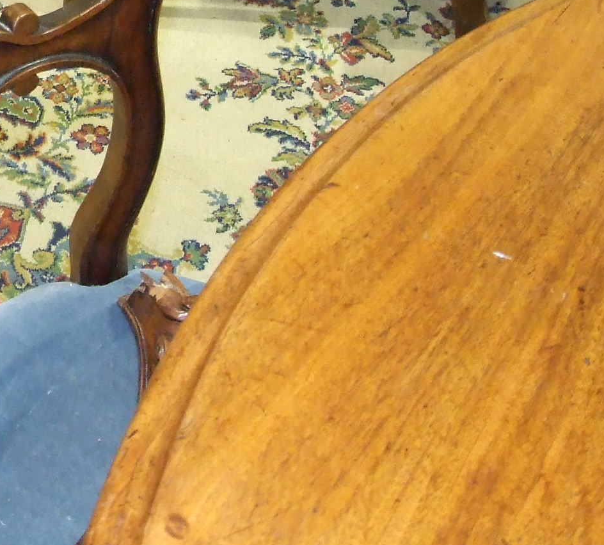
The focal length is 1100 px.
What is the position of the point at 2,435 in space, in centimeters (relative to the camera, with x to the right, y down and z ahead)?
(-19, 10, 68)

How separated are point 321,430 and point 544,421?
102 millimetres

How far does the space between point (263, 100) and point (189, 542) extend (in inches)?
45.9

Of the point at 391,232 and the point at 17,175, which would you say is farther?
the point at 17,175

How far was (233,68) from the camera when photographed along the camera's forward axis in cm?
159

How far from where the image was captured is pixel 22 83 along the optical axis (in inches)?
24.9

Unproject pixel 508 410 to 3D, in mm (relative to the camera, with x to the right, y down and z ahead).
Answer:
(91, 61, 512)

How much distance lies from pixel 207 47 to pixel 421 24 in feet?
1.12

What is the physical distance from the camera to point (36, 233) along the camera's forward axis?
1.35 metres

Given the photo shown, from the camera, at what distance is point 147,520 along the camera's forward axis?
1.46 ft

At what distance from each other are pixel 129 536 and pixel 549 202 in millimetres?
287

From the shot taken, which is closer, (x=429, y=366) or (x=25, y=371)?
(x=429, y=366)

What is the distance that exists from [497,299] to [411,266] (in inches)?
1.7

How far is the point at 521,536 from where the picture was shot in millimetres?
475

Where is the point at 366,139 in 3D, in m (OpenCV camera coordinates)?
(0.03, -0.07, 0.60)

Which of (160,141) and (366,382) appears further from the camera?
(160,141)

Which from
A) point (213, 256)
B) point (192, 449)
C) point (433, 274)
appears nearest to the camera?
point (192, 449)

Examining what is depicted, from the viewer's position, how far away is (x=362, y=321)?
53 centimetres

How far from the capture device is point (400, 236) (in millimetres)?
561

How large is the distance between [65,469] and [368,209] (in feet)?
0.85

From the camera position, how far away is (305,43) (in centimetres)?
164

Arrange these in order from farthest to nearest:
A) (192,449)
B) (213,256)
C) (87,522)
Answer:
(213,256) → (87,522) → (192,449)

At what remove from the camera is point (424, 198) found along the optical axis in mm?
580
